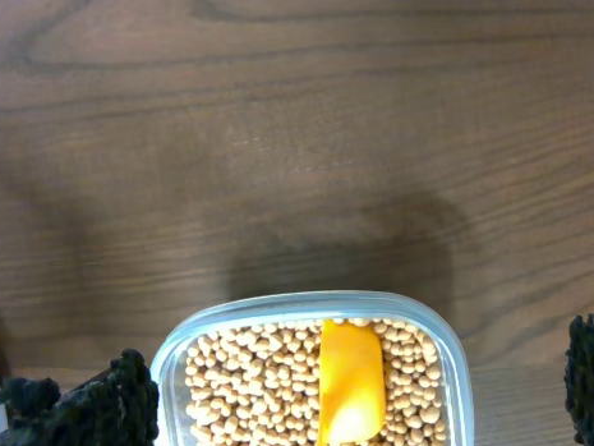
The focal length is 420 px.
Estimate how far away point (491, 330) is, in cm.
27.2
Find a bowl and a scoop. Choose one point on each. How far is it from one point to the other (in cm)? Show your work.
Bowl: at (332, 304), depth ~ 20.7 cm
Scoop: at (353, 387), depth ~ 20.6 cm
Difference across the image ~ 4.2 cm
Depth difference = 20.7 - 20.6 = 0.1 cm
Straight-line distance = sqrt(difference across the image**2 + depth difference**2) = sqrt(4.2**2 + 0.1**2) = 4.2 cm
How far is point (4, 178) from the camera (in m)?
0.286
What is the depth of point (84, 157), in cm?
28.1
